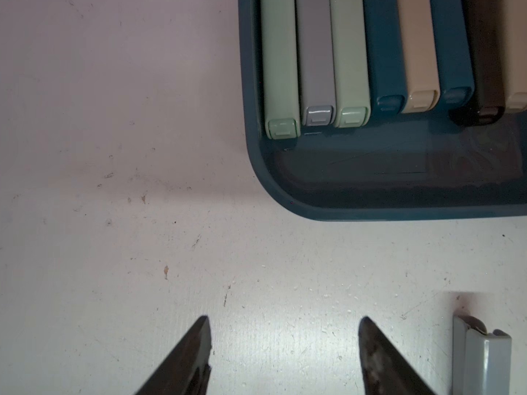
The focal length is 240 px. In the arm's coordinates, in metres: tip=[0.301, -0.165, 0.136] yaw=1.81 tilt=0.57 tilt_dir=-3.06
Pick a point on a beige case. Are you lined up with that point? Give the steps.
Beige case: at (420, 65)
Where the gripper would land: (267, 267)
Gap right in the image ≈ 0.124 m
Gap up in the image ≈ 0.157 m
Image right, in the arm's axes = (cos(yaw), sin(yaw)) = (cos(1.81), sin(1.81)) = (-0.237, 0.972)
Image up, in the arm's axes = (-sin(yaw), cos(yaw)) = (-0.972, -0.237)
Move = gap right · image right + gap up · image up = 0.124 · (-0.237, 0.972) + 0.157 · (-0.972, -0.237) = (-0.182, 0.083) m
Goal = tip + move = (0.301, -0.165) + (-0.182, 0.083) = (0.119, -0.082) m
Distance to move = √((-0.182)² + 0.083²) = 0.200 m
Lined up (within 0.02 m)? 0.200 ≥ 0.02, so no
